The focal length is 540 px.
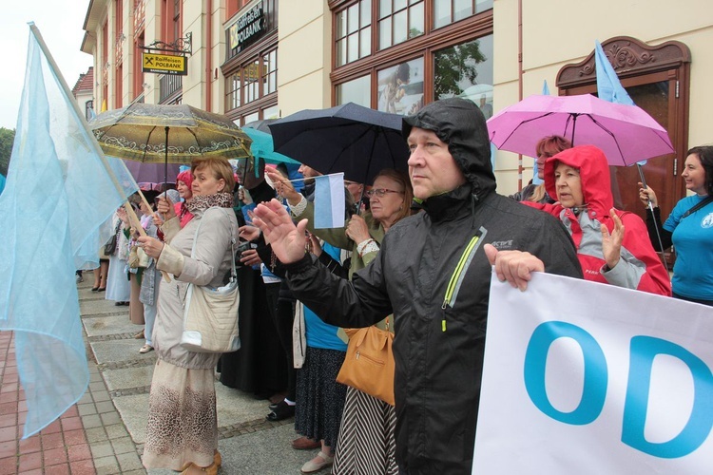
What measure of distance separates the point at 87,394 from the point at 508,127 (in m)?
4.15

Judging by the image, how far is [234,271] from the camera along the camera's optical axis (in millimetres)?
3232

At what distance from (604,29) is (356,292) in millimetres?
3325

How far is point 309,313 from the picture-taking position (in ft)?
11.2

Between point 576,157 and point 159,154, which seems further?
point 159,154

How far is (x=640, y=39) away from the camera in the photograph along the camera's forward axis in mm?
3900

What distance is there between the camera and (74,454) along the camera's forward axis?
12.0 ft

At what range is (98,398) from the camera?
4691 millimetres

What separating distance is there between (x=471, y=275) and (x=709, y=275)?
2.20 meters

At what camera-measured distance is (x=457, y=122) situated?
177cm

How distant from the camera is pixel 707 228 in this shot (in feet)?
10.2

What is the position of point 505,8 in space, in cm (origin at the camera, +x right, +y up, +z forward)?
(137, 212, 501)

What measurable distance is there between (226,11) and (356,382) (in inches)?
440

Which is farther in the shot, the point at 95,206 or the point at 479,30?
the point at 479,30

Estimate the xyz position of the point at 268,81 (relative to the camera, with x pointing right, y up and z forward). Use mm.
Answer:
(-1623, 2886, 10039)

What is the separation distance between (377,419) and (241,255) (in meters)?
1.80

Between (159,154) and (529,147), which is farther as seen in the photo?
(159,154)

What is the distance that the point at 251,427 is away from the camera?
4059 mm

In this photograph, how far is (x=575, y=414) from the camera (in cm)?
148

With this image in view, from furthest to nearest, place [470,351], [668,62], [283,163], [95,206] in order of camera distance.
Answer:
1. [283,163]
2. [668,62]
3. [95,206]
4. [470,351]

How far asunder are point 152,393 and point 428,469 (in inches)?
76.6

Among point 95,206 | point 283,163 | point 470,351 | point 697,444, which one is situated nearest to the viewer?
point 697,444

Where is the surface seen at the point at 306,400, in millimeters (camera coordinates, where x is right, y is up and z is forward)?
(-320, -1047, 3492)
